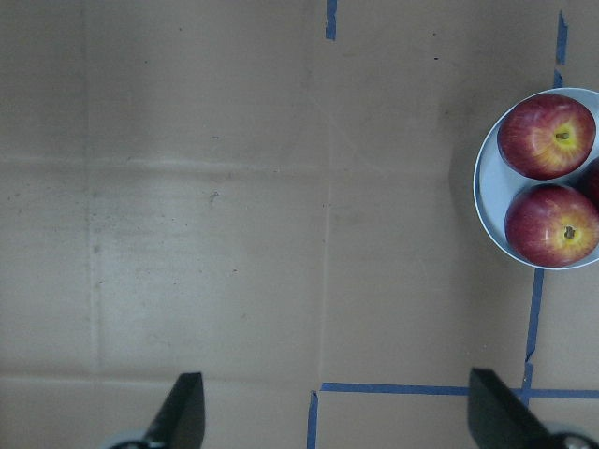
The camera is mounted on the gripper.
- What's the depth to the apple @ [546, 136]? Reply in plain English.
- Somewhere near 382 mm.
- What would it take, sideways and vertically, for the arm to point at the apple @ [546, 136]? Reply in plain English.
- 202 mm right and 110 mm up.
